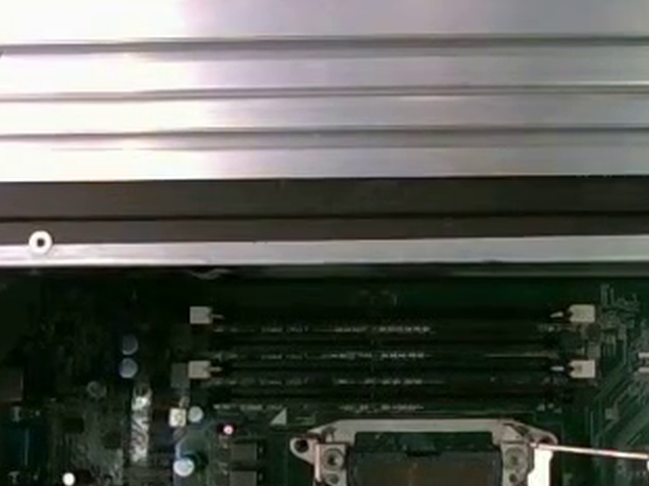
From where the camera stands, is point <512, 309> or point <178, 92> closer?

Point <512, 309>

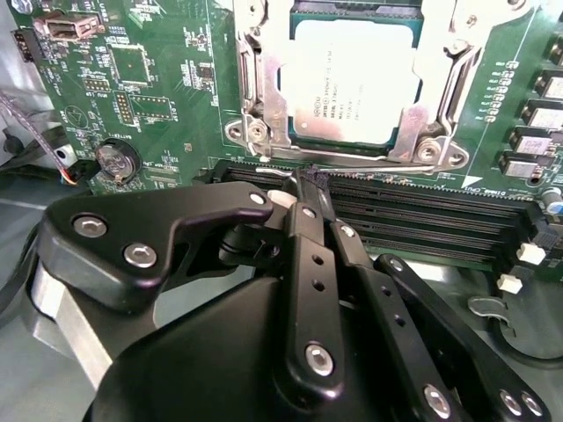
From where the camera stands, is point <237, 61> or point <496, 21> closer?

Point <496, 21>

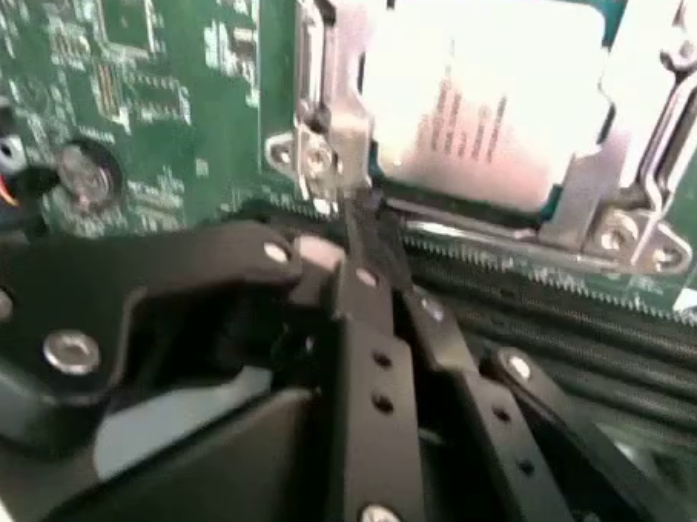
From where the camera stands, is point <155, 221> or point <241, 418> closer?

Point <241, 418>

